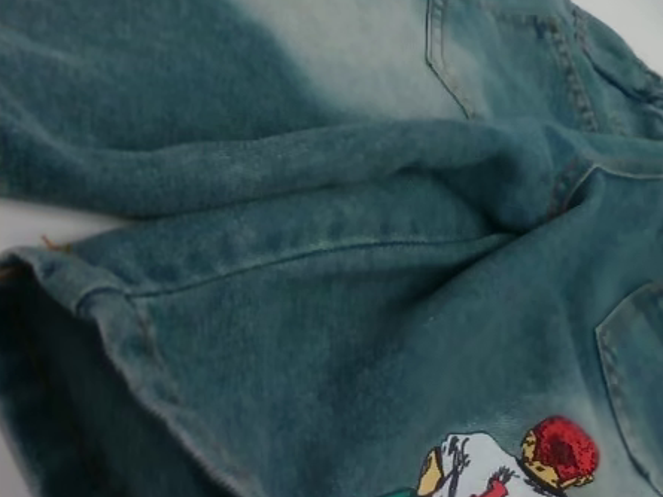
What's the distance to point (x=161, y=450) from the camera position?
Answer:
around 20.0 cm
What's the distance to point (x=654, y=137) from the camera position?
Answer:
around 54.3 cm
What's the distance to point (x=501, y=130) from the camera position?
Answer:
around 33.4 cm
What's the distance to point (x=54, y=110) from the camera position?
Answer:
around 23.8 cm
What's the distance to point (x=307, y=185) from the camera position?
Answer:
around 28.0 cm
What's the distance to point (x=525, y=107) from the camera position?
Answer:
around 46.3 cm
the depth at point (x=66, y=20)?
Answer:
around 26.5 cm
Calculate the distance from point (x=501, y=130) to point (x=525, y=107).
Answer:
around 13.7 cm
